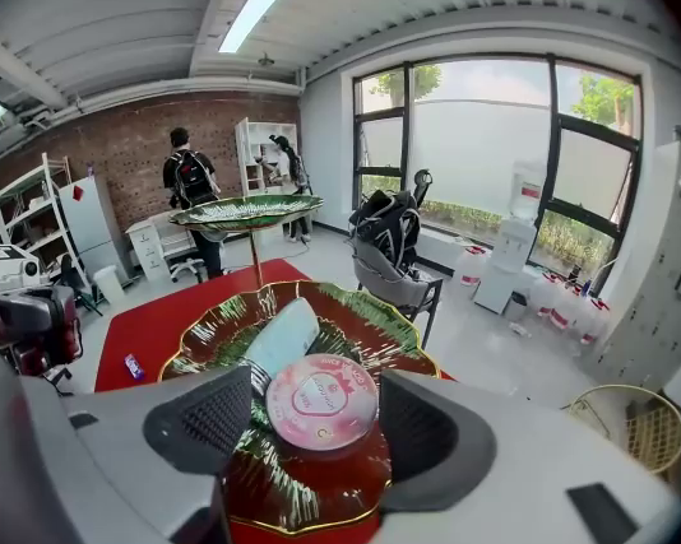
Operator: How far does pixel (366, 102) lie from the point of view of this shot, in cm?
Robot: Approx. 244.2 cm
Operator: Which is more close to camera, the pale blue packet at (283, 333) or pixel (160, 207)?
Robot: The pale blue packet at (283, 333)
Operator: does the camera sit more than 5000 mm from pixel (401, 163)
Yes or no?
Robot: No
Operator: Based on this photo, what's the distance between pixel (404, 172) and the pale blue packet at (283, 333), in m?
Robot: Approx. 2.850 m
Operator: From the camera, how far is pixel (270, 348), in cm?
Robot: Approx. 12.7 cm
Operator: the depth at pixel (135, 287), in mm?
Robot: Approx. 1700 mm
